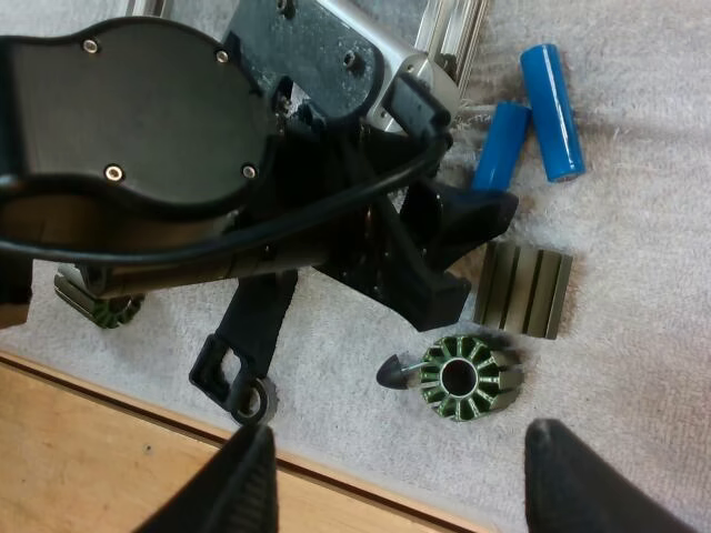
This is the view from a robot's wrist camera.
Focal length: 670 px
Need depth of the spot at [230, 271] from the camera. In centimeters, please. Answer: I'd say 23.2 centimeters.
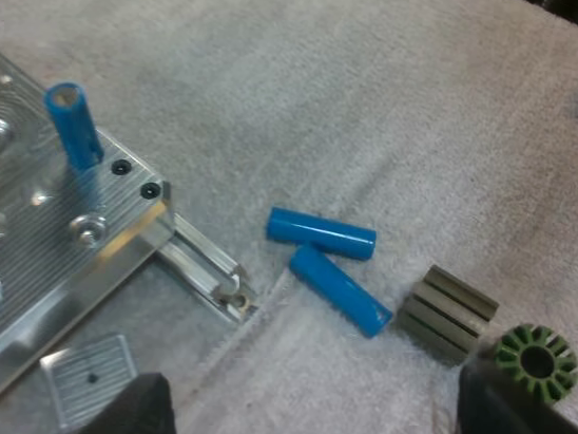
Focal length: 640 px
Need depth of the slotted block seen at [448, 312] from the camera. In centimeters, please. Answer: I'd say 33.4 centimeters.
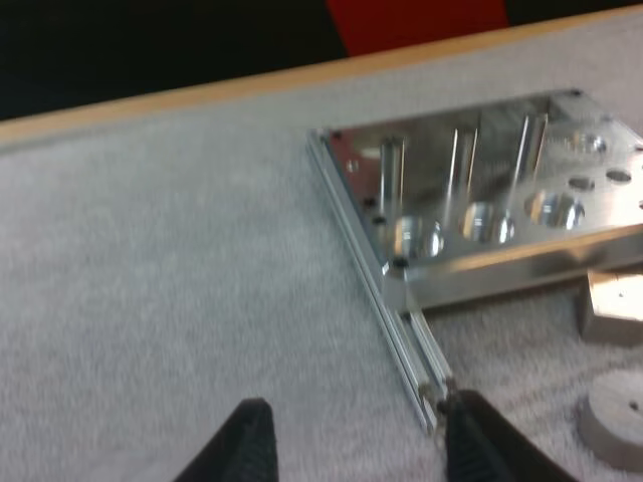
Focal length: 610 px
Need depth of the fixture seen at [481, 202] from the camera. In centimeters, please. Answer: I'd say 44.2 centimeters.
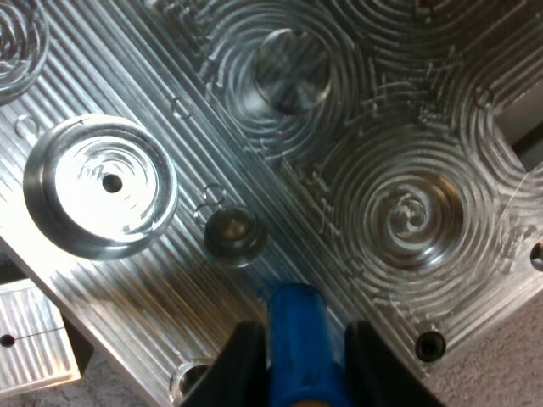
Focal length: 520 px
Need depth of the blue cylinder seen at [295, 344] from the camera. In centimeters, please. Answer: I'd say 10.6 centimeters.
